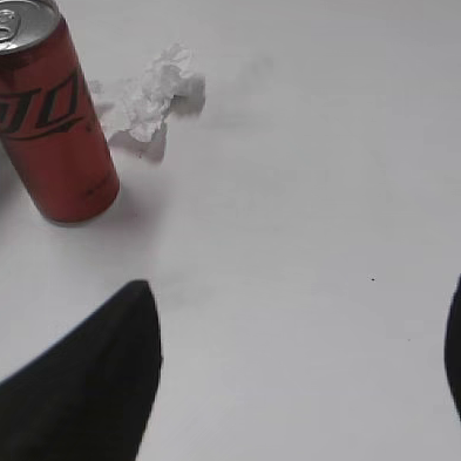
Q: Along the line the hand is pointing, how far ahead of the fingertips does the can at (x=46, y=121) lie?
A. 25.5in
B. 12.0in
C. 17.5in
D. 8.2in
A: D
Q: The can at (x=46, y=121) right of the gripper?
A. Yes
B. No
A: B
